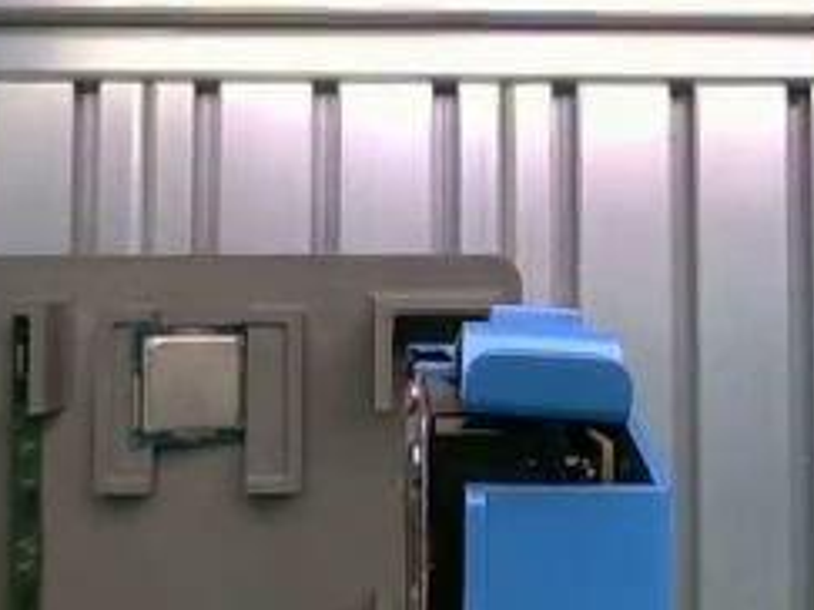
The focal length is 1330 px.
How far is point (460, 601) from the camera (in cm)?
13.2
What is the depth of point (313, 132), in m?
0.438
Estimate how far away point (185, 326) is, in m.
0.419
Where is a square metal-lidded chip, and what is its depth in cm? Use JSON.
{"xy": [185, 370], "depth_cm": 41.4}
